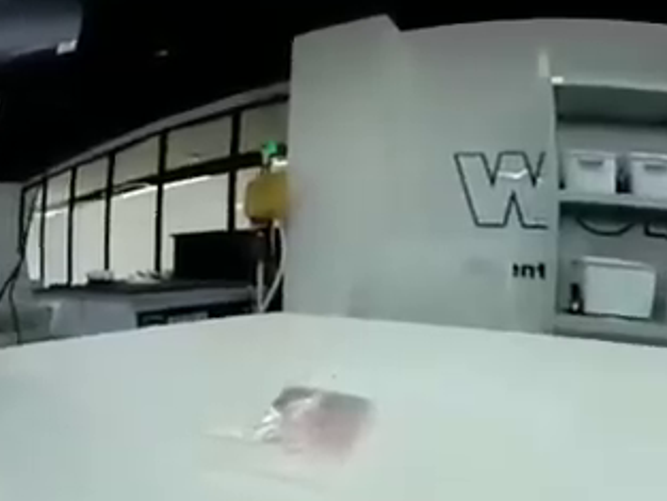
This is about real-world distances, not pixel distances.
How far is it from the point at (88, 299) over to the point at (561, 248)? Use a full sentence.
The vector from the point at (88, 299) to the point at (561, 248) has a length of 2.65 meters.
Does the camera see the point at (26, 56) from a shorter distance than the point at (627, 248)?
Yes
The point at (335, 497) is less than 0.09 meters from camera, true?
No
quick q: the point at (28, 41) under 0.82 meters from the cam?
Yes
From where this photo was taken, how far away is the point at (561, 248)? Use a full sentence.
The distance between the lens and the point at (561, 248) is 2.36 meters.
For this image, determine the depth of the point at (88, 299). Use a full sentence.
Judging by eye, the point at (88, 299) is 2.20 meters from the camera.
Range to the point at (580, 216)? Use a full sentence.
The camera sees the point at (580, 216) at a depth of 2.31 meters.
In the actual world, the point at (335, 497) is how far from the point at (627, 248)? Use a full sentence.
The actual distance between the point at (335, 497) and the point at (627, 248) is close to 2.58 meters.
